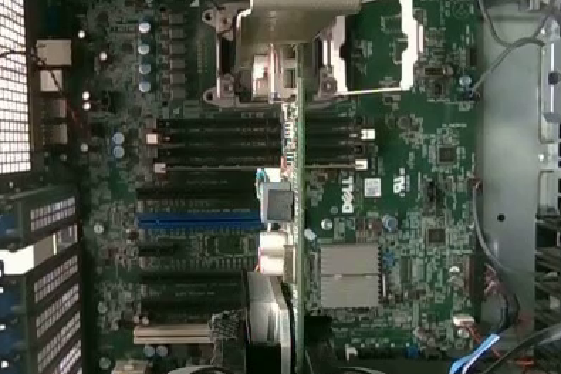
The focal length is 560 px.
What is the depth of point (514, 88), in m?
0.41
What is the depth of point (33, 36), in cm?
37.0
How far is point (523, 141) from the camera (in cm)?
41.4
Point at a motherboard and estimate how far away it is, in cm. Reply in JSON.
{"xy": [173, 164], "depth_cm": 39.5}
